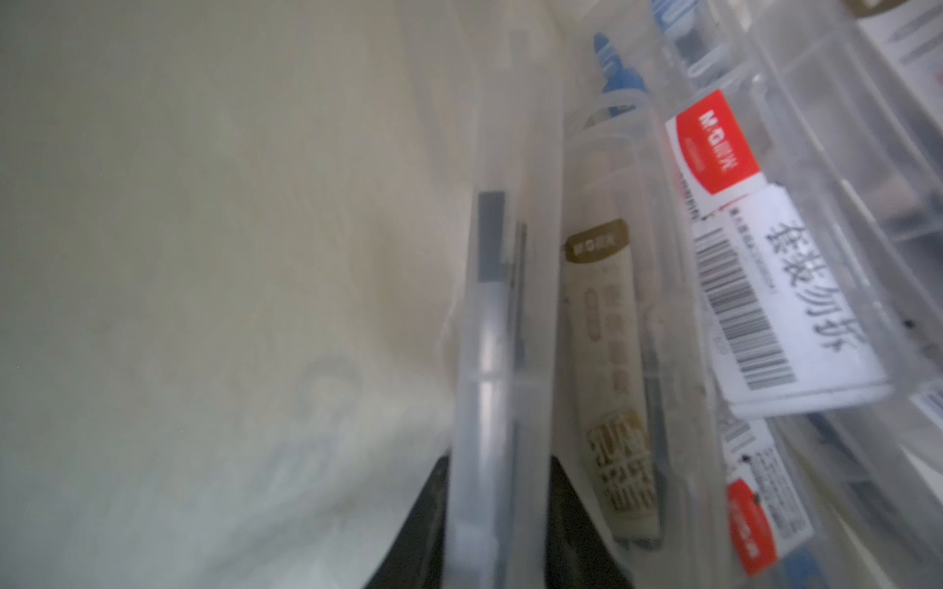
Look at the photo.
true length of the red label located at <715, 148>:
2.1 cm
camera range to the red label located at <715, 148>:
8.1 cm
